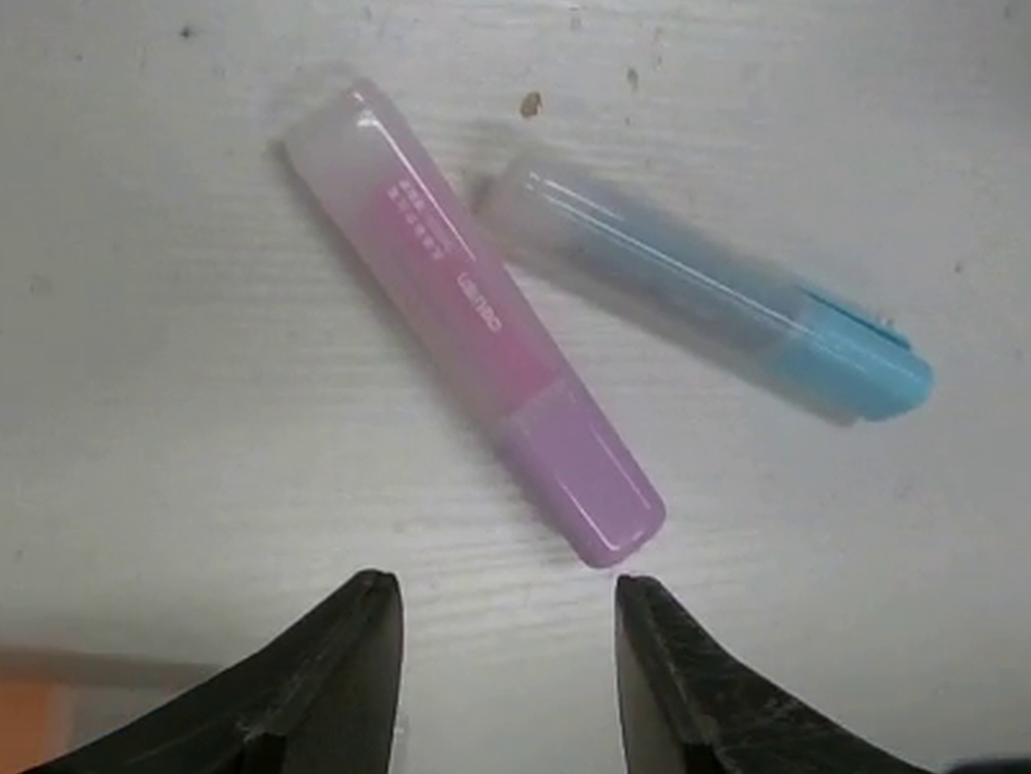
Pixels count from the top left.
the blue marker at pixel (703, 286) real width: 0.020 m.
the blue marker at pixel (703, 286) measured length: 0.115 m.
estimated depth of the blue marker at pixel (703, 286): 0.237 m.
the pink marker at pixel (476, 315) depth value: 0.219 m.
